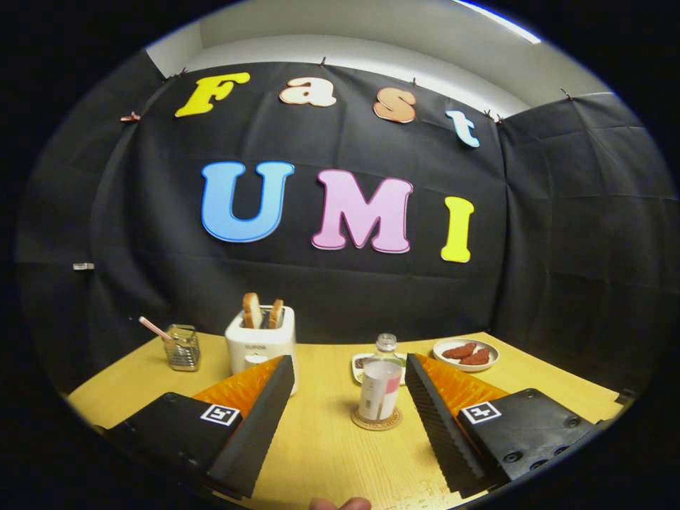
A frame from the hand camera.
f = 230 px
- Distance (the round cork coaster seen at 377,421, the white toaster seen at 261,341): 25cm
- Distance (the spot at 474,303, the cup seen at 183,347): 115cm
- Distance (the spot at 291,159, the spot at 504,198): 111cm
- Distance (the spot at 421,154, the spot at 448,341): 85cm
